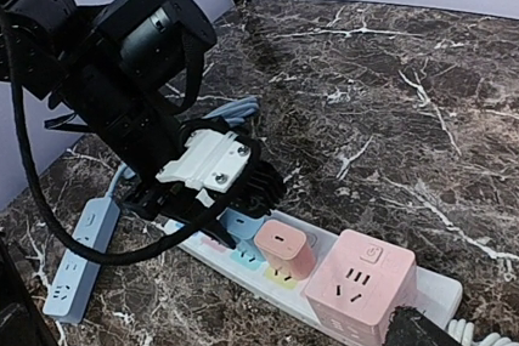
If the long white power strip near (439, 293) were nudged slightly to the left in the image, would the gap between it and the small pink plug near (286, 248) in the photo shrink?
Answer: yes
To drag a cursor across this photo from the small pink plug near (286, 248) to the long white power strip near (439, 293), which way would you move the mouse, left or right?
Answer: right
